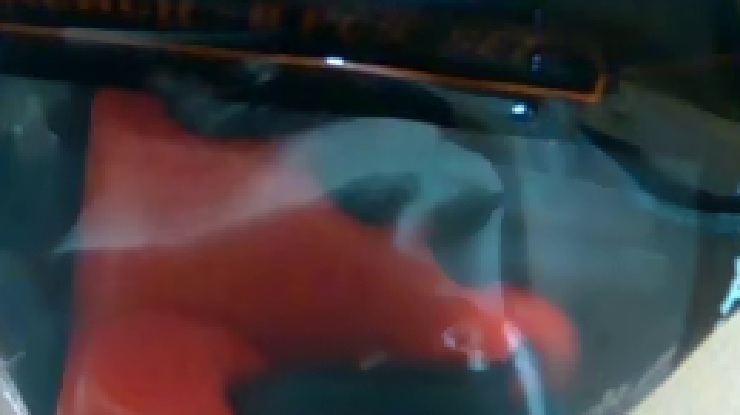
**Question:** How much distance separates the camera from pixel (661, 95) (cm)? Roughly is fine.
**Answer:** 7cm.

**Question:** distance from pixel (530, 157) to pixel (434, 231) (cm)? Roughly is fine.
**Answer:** 1cm.

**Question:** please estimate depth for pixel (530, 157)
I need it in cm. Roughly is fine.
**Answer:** 7cm.

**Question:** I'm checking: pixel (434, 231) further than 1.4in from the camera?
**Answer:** Yes.

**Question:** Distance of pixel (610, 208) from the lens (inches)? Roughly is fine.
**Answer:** 3in.

